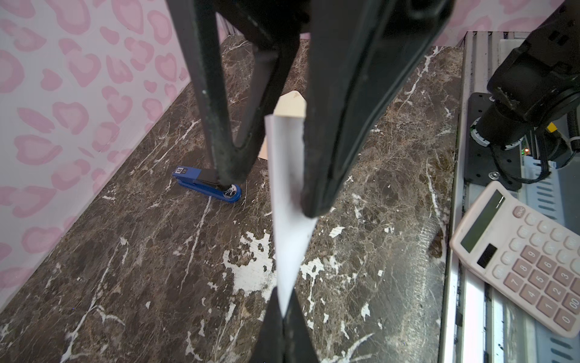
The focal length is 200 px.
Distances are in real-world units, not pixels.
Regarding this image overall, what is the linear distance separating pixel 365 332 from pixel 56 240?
64.8cm

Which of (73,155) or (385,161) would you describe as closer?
(385,161)

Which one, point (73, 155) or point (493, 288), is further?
point (73, 155)

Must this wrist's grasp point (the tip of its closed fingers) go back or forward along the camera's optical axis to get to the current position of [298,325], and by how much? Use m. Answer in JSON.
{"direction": "back", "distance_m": 0.026}

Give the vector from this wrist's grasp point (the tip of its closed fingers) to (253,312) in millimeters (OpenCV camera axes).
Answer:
(-43, 136, 216)

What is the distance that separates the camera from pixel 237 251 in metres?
0.358

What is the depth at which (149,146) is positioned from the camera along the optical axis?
53.0cm

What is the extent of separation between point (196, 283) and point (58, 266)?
32.1 centimetres

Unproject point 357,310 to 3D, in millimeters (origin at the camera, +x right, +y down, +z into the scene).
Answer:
(107, 171, 286)

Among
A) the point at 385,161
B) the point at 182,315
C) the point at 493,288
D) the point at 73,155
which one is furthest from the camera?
the point at 73,155

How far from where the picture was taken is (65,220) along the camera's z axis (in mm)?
474

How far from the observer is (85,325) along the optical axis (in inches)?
13.73

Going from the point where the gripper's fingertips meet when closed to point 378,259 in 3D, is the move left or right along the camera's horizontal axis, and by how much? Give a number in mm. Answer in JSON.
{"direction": "right", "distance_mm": 148}

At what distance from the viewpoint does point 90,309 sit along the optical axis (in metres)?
0.360

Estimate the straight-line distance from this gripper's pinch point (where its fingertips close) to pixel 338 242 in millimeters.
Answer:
260

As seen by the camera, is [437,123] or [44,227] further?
[44,227]

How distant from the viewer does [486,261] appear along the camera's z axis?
263mm

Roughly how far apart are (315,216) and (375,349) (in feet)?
0.959

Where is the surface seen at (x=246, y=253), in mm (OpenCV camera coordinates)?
(-62, 118, 353)

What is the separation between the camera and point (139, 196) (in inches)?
18.06

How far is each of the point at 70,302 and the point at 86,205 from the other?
0.203 meters

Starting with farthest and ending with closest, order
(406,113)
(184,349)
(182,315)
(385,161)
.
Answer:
(406,113) → (385,161) → (182,315) → (184,349)

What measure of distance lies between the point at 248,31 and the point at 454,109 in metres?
0.491

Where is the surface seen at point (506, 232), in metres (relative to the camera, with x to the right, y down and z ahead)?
(0.299, 0.064, 0.271)

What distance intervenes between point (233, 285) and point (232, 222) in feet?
0.332

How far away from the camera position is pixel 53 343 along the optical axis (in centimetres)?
34.5

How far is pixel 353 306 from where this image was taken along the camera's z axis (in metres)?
0.289
